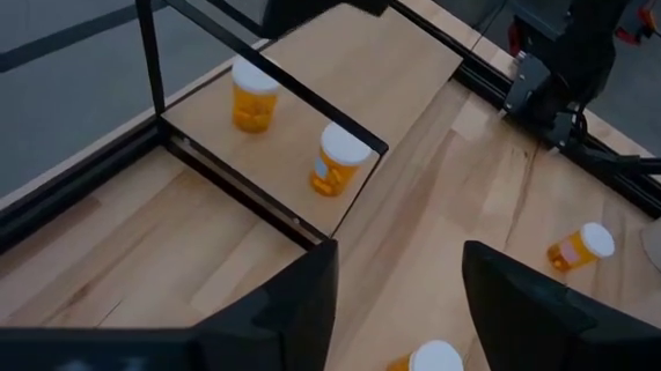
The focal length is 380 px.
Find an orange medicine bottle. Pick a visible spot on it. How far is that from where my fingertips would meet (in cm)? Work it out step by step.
Where the fingertips would meet: pixel (407, 261), depth ≈ 11.0 cm
Orange medicine bottle: pixel (587, 245), depth ≈ 44.7 cm
Forward = object depth − fingertip depth = 44.7 − 11.0 = 33.7 cm
Right of the fingertips ≈ 24.7 cm
Down from the fingertips ≈ 4.1 cm
Total distance = √(forward² + right² + down²) = √(33.7² + 24.7² + 4.1²) = 42.0 cm
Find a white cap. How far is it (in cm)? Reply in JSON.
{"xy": [435, 363], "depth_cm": 29.9}
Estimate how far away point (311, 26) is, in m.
0.49
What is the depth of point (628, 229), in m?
0.59
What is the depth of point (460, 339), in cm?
39.2
